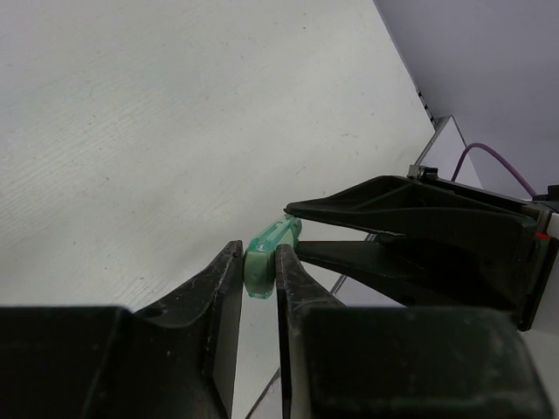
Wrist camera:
[request] distance from camera to the point at (499, 291)? In inches, please. Round it. Use a full sentence.
[reply] From the viewpoint of this photo, the point at (499, 291) is 7in away.
[request] Distance to the point at (341, 284) exceeds distance to the point at (39, 264) by how much? In inches, please. Round it. Use a full sentence.
[reply] Relative to the camera, the point at (341, 284) is deeper than the point at (39, 264) by 8in.
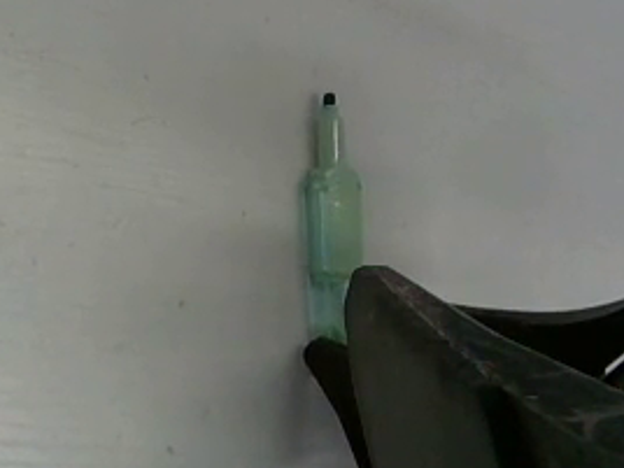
[request] distance from camera to the point at (357, 136)? In inches, please. Round it. Use a full sentence.
[reply] From the viewpoint of this photo, the point at (357, 136) is 16in away.
[request] Distance to the point at (506, 236) exceeds distance to the point at (341, 10) by how much? In inches, please. Round it. Use a full sentence.
[reply] Relative to the camera, the point at (506, 236) is deeper than the point at (341, 10) by 4in.
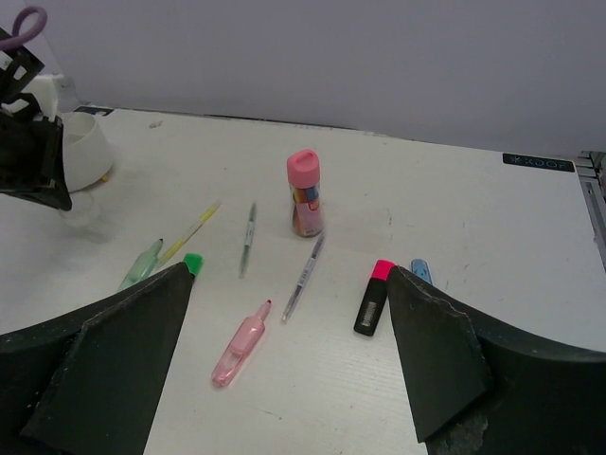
[request] distance from camera to the point at (542, 299)? In inches, please. Round it. Use a full sentence.
[reply] From the viewpoint of this photo, the point at (542, 299) is 17in away.
[request] Distance to the point at (62, 231) exceeds distance to the point at (444, 303) by how much? In inches, please. Round it. Use a full sentence.
[reply] Relative to the camera, the point at (62, 231) is deeper than the point at (444, 303) by 19in.
